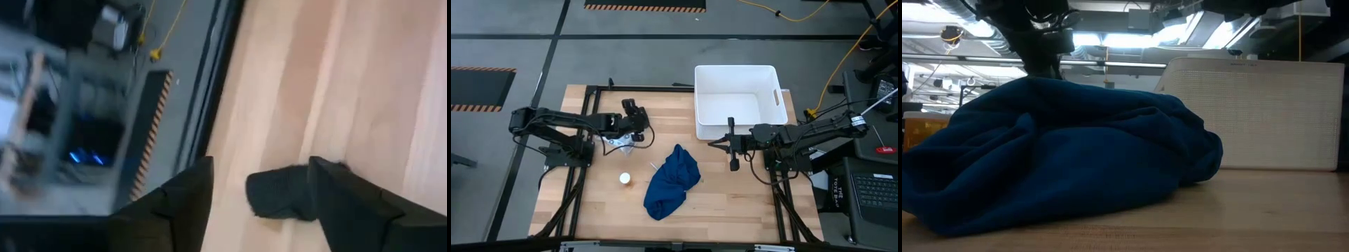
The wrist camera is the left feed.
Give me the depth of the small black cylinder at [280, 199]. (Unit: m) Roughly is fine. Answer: About 0.22 m.
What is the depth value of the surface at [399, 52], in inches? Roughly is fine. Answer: About 8 in.
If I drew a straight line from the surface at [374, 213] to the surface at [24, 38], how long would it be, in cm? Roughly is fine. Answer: About 349 cm.
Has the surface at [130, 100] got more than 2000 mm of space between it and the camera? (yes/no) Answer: Yes.
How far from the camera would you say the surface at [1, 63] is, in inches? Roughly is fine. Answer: About 102 in.
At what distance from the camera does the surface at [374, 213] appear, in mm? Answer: About 61 mm.
